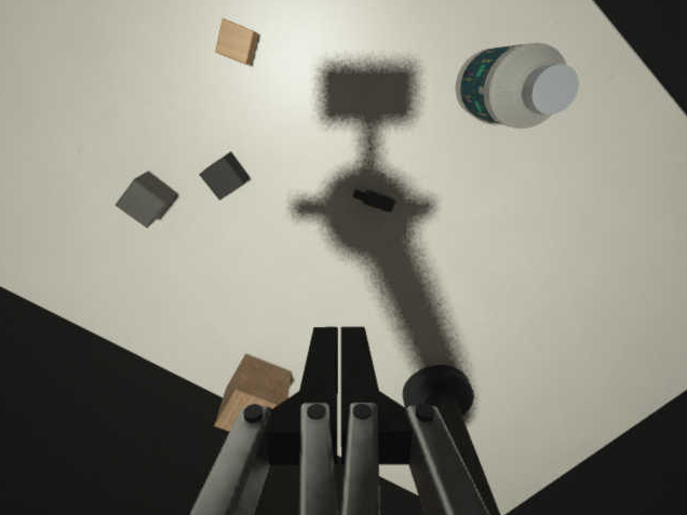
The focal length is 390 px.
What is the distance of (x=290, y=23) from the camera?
0.333m

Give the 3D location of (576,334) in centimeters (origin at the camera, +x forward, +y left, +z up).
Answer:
(49.0, -29.0, -9.5)

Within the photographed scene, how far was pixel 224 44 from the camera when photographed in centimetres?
31.6

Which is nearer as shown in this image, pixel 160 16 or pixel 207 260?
pixel 160 16

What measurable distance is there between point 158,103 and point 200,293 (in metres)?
0.200

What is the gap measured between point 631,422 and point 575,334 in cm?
20.1

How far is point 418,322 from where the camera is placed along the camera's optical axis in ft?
1.549

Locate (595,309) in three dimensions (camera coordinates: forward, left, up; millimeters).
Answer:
(475, -305, -63)

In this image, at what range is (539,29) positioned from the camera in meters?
0.344

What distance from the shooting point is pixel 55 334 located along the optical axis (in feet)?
4.939

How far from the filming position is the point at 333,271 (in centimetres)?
43.8

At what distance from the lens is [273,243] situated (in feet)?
1.378

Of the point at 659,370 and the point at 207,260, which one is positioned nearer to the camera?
the point at 207,260

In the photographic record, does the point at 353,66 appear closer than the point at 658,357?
Yes

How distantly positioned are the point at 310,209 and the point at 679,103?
144.0cm

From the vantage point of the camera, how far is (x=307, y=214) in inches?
16.04

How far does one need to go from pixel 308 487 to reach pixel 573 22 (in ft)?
1.376
